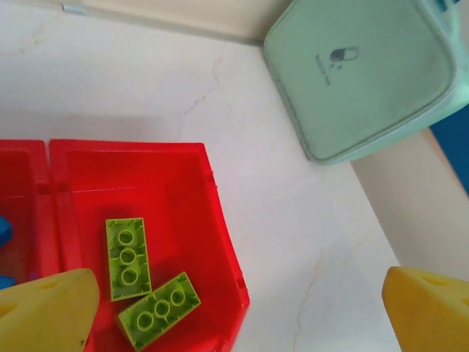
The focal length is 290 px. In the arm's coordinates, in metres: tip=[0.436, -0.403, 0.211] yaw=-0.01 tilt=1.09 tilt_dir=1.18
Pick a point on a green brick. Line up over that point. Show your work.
Green brick: at (129, 271)
Spot straight below the gripper: (104, 317)
Offset right in the image ≈ 0.009 m
Offset up in the image ≈ 0.033 m
Image right, in the arm's axes = (cos(yaw), sin(yaw)) = (cos(-0.01), sin(-0.01)) = (1.000, -0.010)
Image up, in the arm's axes = (-sin(yaw), cos(yaw)) = (0.010, 1.000)
Move = offset right * image right + offset up * image up = 0.009 * (1.000, -0.010) + 0.033 * (0.010, 1.000) = (0.009, 0.033) m
New position = tip + move = (0.436, -0.403) + (0.009, 0.033) = (0.445, -0.370) m
Distance to move = sqrt(0.009^2 + 0.033^2) = 0.034 m
Lined up already (within 0.02 m)? 0.034 >= 0.02, so no
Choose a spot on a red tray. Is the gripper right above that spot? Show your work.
Red tray: at (162, 183)
Spot straight below the gripper: (104, 317)
Offset right in the image ≈ 0.027 m
Offset up in the image ≈ 0.121 m
Image right, in the arm's axes = (cos(yaw), sin(yaw)) = (cos(-0.01), sin(-0.01)) = (1.000, -0.010)
Image up, in the arm's axes = (-sin(yaw), cos(yaw)) = (0.010, 1.000)
Move = offset right * image right + offset up * image up = 0.027 * (1.000, -0.010) + 0.121 * (0.010, 1.000) = (0.028, 0.121) m
New position = tip + move = (0.436, -0.403) + (0.028, 0.121) = (0.464, -0.282) m
Distance to move = sqrt(0.028^2 + 0.121^2) = 0.124 m
Lined up (within 0.02 m)? 0.124 >= 0.02, so no
